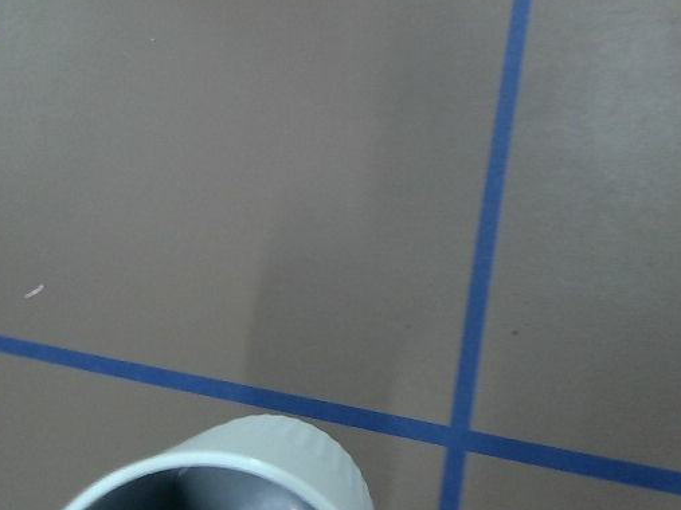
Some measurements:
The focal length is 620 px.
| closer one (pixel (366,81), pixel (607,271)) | Pixel (607,271) |
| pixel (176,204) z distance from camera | 37.9 centimetres |
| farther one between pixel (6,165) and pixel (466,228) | Pixel (6,165) |
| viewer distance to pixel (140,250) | 37.6 centimetres |
